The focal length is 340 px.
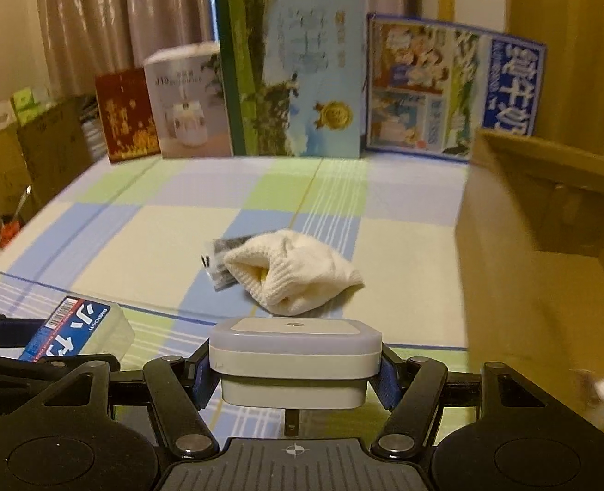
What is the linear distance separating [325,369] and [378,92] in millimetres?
484

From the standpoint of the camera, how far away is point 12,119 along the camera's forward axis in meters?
1.020

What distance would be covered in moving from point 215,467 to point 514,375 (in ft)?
0.254

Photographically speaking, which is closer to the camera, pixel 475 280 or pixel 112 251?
pixel 475 280

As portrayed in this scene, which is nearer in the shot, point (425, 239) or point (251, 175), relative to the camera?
point (425, 239)

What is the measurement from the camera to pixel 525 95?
417mm

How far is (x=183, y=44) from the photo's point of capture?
123.4cm

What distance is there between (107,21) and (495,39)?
5.110 feet

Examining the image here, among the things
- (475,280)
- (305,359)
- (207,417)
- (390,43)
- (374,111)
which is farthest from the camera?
(374,111)

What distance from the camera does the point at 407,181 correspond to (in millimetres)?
471

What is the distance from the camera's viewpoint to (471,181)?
0.297 metres

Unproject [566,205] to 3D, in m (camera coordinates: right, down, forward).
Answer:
(0.288, -0.046, 0.295)

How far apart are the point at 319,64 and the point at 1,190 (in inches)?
45.12

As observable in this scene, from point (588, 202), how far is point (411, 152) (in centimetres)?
30.3

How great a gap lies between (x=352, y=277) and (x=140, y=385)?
0.239 meters

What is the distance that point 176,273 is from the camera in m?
0.339

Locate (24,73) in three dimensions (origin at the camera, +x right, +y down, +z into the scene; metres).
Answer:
(-1.483, -0.957, 1.246)

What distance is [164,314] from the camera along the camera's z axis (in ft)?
0.974

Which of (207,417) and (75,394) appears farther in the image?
(207,417)

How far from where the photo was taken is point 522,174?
0.296 m

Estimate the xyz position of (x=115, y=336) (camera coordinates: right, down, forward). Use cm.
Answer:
(-11.4, 5.5, 18.5)

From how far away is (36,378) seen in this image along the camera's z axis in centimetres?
10.1

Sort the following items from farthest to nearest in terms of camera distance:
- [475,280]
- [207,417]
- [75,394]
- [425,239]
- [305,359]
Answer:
[425,239]
[475,280]
[207,417]
[305,359]
[75,394]
